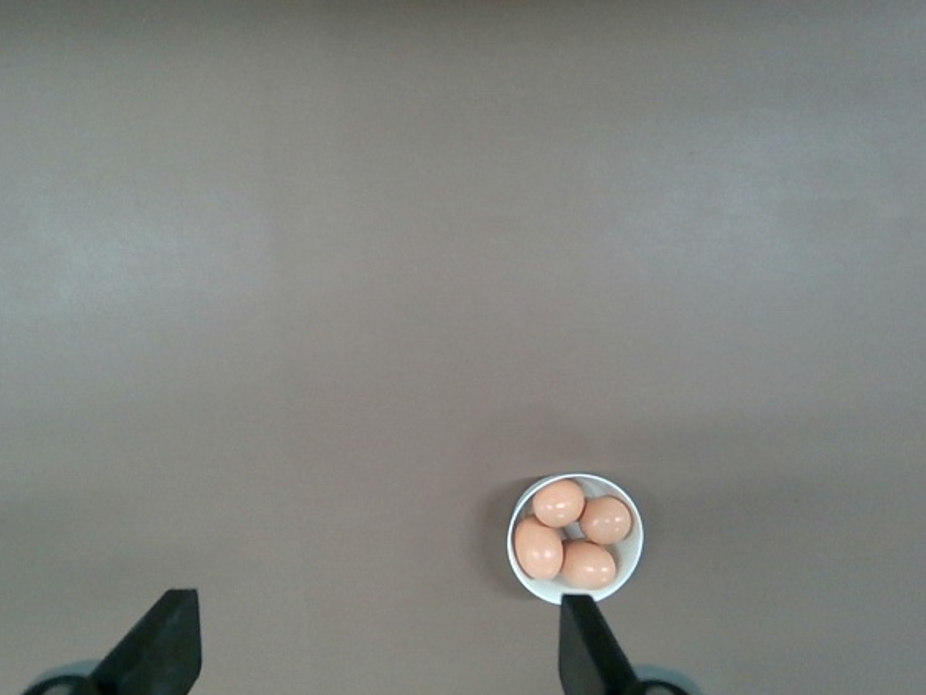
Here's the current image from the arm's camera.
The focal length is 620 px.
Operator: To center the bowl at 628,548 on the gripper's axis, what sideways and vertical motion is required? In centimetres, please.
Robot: Move the gripper 19.0 centimetres to the right and 12.5 centimetres down.
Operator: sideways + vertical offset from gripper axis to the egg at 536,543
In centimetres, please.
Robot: In the gripper's own frame, pointing the fingers straight at the egg at 536,543 calls for a shift of 10.9 centimetres to the right and 11.8 centimetres down.
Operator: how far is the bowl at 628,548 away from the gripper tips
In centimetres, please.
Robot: My estimate: 42.0 centimetres.
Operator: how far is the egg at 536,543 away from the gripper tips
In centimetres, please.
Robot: My estimate: 38.4 centimetres.
